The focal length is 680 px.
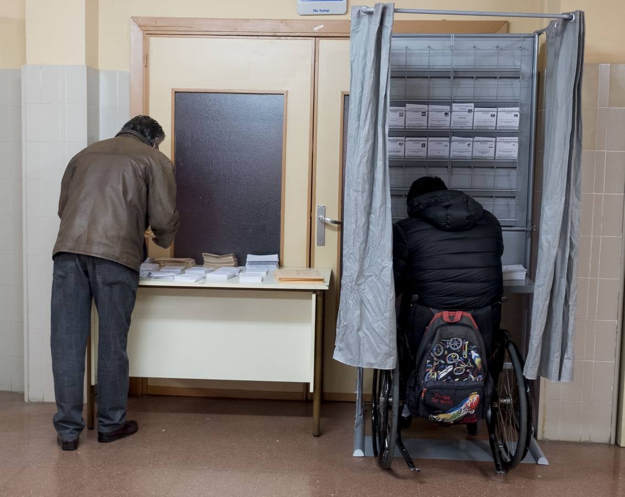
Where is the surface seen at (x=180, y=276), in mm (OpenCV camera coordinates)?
(-665, 140, 3432)

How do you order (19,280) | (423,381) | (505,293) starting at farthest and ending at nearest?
(19,280) → (505,293) → (423,381)

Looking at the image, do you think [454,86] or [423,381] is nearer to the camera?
[423,381]

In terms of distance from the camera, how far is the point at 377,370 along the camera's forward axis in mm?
3150

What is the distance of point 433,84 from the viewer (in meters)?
3.55

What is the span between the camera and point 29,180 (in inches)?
149

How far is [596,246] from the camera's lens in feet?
11.0

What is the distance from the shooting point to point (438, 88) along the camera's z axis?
3555 millimetres

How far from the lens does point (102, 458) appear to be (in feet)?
10.1

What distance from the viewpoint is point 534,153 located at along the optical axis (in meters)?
3.46

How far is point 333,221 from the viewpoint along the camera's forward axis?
3.94m

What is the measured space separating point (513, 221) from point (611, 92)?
2.51ft

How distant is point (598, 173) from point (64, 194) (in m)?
2.57

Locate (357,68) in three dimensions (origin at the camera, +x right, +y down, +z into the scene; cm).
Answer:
(18, -73, 276)

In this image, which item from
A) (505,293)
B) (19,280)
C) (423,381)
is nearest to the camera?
(423,381)

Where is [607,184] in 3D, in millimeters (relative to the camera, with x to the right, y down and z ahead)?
(1429, -312, 3316)

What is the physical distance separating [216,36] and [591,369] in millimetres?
2698

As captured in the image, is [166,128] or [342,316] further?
[166,128]

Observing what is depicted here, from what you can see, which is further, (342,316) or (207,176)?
(207,176)

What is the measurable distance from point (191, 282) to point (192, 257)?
2.35 ft

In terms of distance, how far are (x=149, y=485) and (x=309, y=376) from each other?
3.21ft

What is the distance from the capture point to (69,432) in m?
3.19

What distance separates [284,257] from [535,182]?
1455 millimetres
